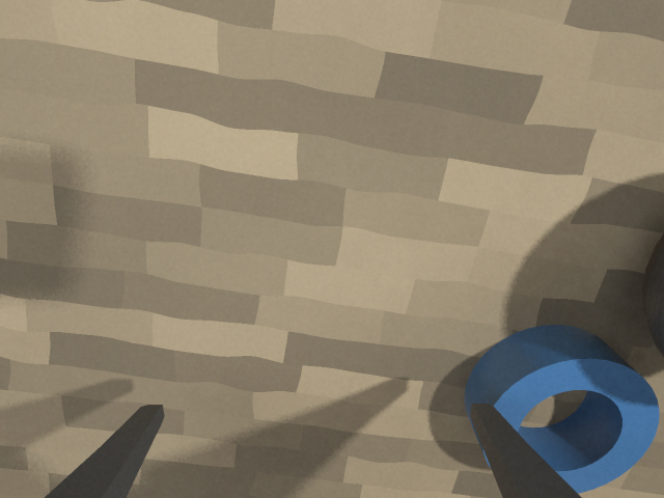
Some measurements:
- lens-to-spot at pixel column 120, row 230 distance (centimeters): 13.0
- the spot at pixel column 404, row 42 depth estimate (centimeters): 11.2
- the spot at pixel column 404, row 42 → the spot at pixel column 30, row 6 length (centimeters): 9.5
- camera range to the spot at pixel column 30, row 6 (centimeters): 10.9
